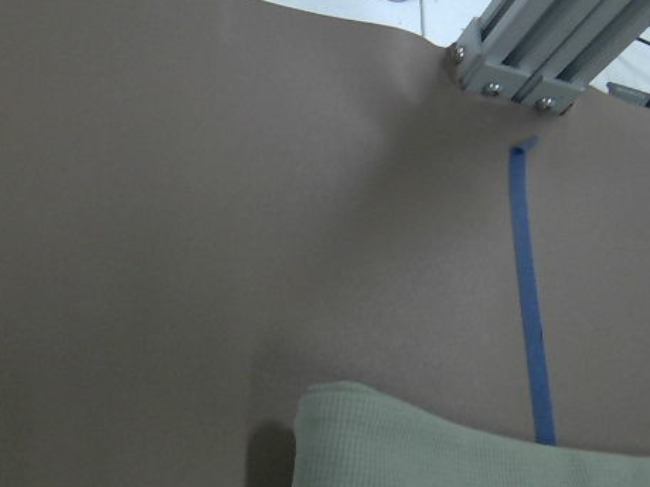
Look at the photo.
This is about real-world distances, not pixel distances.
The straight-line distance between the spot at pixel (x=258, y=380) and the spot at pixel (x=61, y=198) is ten centimetres.
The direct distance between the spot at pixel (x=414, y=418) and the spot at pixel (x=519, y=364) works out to eight centimetres.
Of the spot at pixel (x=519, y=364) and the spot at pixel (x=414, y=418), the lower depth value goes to the spot at pixel (x=414, y=418).
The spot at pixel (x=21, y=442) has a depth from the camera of twenty-one centimetres.
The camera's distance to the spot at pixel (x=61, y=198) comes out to twenty-five centimetres.
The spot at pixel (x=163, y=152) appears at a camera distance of twenty-eight centimetres.
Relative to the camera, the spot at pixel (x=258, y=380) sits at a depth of twenty-five centimetres.
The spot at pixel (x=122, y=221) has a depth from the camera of twenty-six centimetres.
